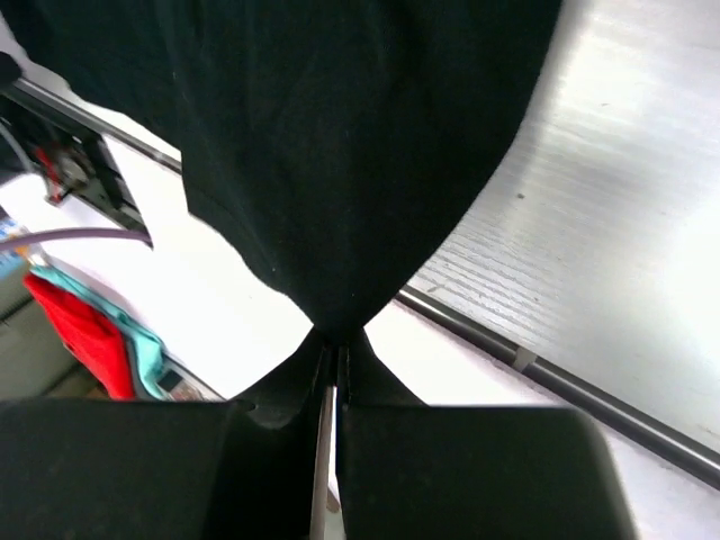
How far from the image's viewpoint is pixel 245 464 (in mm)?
39

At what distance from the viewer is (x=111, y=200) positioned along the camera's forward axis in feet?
1.055

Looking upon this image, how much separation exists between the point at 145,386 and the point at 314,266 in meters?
0.636

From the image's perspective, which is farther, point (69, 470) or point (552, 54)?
point (552, 54)

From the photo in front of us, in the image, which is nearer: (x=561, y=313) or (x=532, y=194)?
(x=532, y=194)

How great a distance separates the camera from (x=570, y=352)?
0.163m

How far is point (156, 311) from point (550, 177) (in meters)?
0.488

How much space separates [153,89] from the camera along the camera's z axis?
19.1 cm

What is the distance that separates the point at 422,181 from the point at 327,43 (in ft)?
0.153

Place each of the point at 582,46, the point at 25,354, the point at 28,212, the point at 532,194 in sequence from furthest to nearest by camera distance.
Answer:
the point at 25,354, the point at 28,212, the point at 532,194, the point at 582,46

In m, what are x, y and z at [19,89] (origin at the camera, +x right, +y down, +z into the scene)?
(-0.224, -0.123, 0.286)

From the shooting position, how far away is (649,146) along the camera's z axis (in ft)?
0.334

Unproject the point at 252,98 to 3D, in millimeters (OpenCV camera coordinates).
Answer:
(-36, -60, 147)

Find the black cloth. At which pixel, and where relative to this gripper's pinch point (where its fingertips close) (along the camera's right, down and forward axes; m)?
(338, 169), offset (-0.001, -0.050, -0.010)

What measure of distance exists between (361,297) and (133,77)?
5.82 inches

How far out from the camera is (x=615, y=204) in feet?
0.379

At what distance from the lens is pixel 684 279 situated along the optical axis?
119mm

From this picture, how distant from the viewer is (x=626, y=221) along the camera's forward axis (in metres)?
0.117
